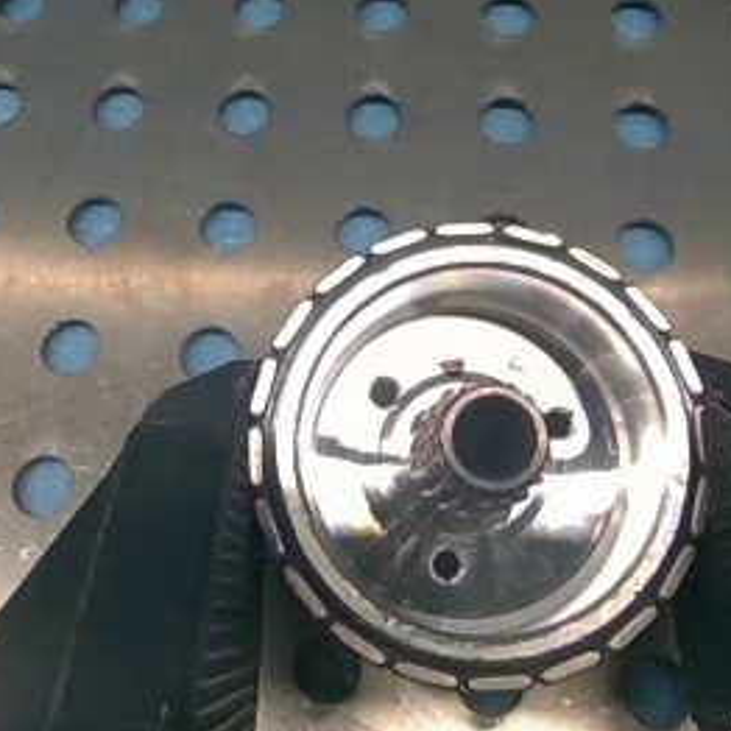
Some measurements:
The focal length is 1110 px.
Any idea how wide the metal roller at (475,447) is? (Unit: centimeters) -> 3.5 centimeters
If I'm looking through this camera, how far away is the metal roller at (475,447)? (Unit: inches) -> 3.3 inches
